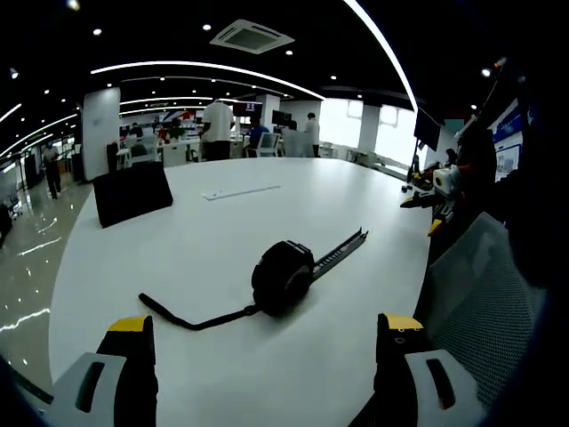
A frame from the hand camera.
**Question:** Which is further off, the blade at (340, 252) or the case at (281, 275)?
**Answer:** blade

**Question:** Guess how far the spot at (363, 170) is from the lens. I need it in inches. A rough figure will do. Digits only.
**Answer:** 60

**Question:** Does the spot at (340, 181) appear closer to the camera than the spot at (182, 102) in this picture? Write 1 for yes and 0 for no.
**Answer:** 1

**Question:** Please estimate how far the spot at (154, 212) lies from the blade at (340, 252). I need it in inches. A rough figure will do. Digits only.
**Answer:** 19

